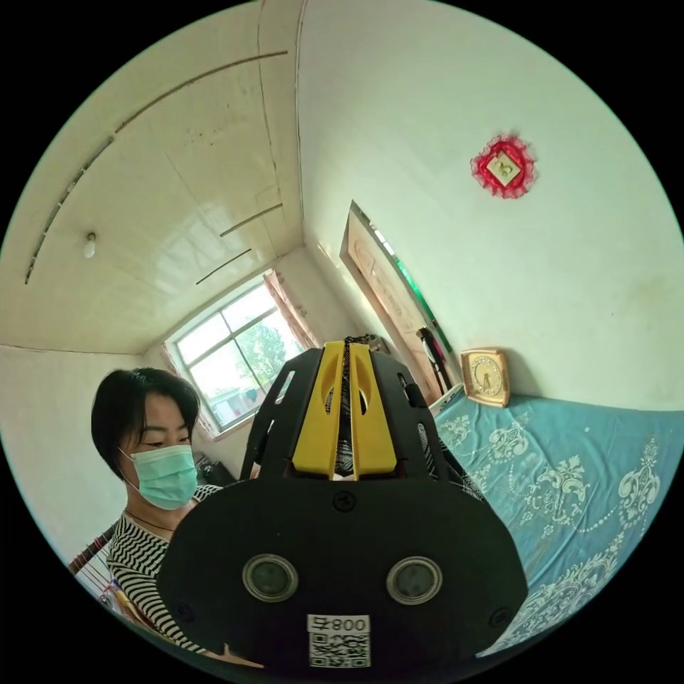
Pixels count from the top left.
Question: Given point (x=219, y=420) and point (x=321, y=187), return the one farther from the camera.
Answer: point (x=219, y=420)

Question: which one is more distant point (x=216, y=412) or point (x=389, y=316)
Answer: point (x=216, y=412)

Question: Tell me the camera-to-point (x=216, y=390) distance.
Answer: 3.30m

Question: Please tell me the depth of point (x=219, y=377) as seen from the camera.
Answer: 3.34m

